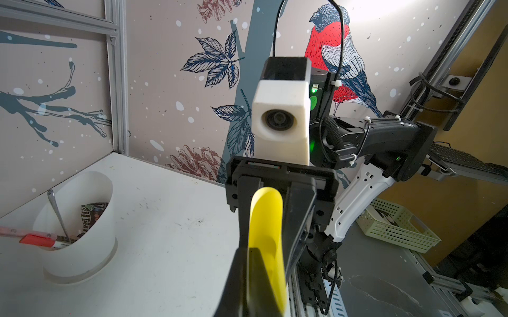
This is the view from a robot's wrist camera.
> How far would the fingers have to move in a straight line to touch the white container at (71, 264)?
42.0 centimetres.
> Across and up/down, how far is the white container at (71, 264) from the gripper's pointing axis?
32.5 centimetres to the left; 22.5 centimetres down.
